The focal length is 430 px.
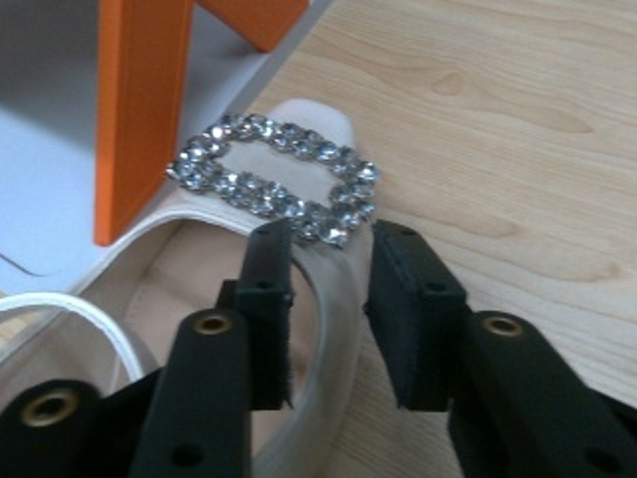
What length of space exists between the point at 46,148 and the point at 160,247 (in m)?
0.087

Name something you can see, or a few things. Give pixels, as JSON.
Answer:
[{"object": "rhinestone buckle", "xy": [275, 180]}]

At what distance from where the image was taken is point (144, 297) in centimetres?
12.8

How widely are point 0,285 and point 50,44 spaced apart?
128mm

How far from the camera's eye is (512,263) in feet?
0.504

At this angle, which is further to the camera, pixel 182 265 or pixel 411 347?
pixel 182 265

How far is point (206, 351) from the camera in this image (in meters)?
0.063

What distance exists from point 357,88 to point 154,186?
99 mm

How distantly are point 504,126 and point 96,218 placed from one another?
16.0cm

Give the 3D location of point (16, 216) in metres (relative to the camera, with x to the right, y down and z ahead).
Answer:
(-0.117, -0.009, 0.159)

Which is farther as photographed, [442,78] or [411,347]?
[442,78]

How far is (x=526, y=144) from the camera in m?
0.176

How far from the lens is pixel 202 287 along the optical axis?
0.426 feet

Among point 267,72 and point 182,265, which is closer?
point 182,265

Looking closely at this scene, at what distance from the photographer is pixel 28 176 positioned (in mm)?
167

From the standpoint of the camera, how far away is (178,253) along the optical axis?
0.441ft

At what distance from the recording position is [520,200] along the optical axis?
0.541ft

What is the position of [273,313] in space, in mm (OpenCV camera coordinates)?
(-8, 13, 74)
